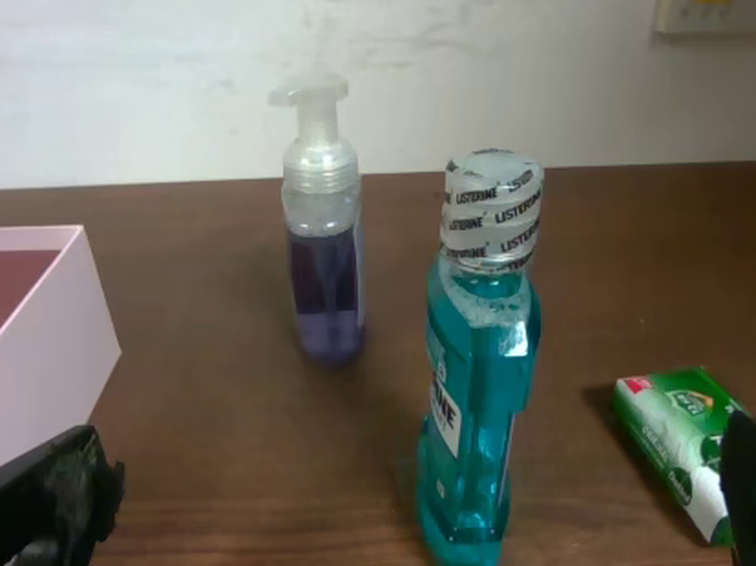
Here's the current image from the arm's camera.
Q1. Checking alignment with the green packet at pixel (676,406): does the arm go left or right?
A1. right

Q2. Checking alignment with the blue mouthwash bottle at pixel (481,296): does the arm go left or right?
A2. right

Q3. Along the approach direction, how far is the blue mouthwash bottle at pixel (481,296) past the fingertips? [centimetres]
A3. 9.4

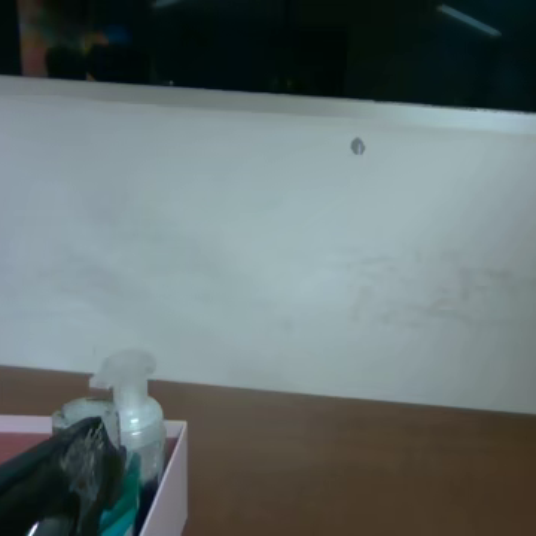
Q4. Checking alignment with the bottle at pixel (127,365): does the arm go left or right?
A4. left

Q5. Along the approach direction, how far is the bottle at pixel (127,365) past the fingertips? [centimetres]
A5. 20.0

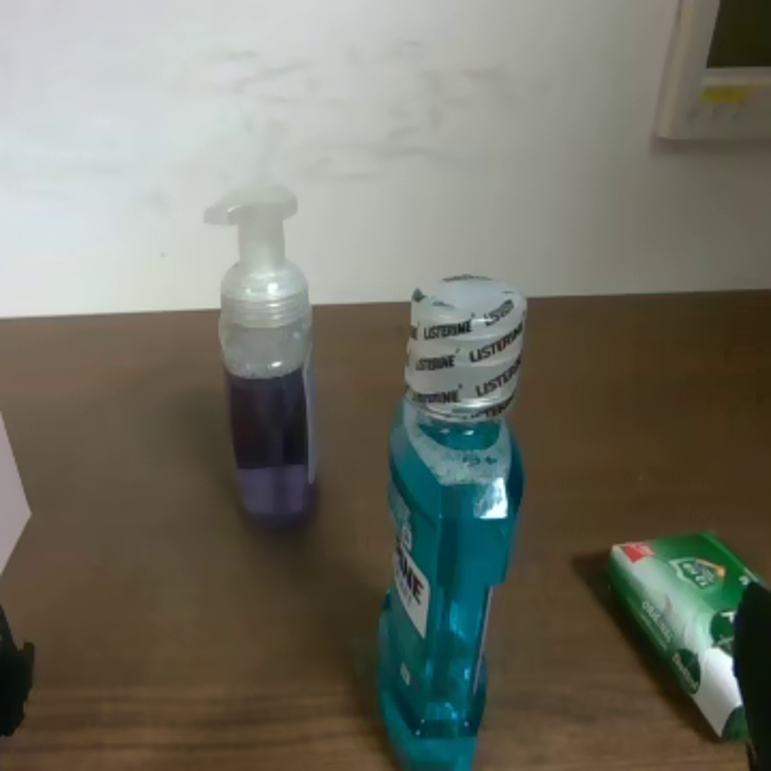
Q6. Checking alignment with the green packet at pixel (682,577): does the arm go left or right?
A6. right

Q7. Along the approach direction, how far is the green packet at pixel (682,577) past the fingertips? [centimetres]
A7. 16.2

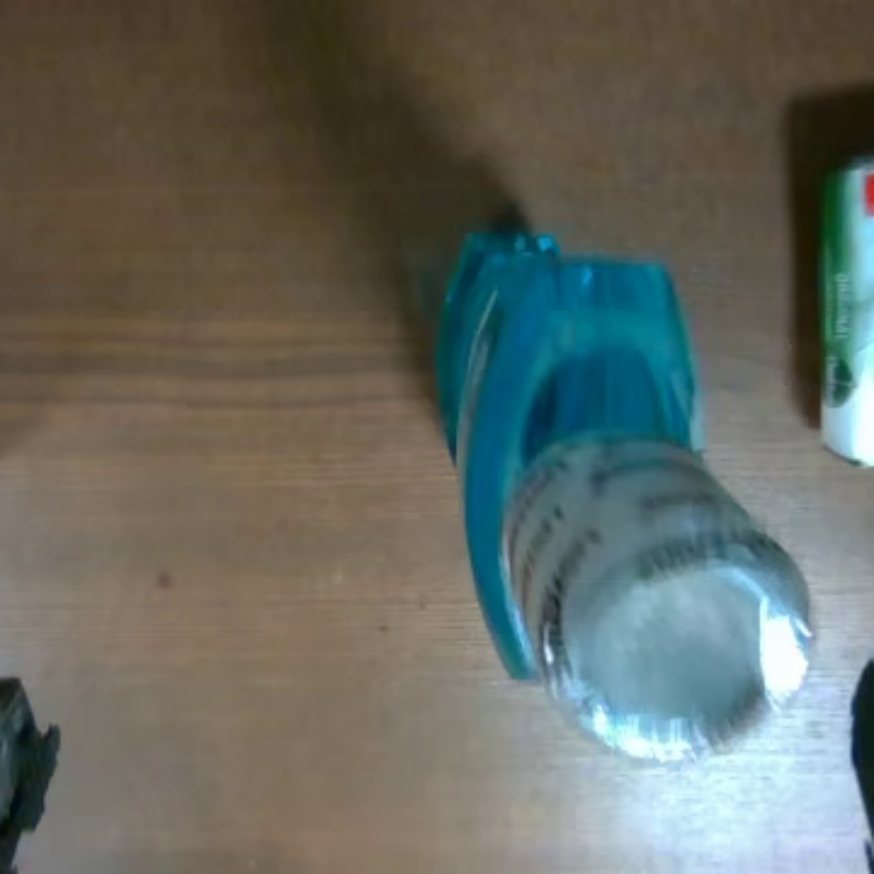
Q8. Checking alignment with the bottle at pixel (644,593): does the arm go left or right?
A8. right

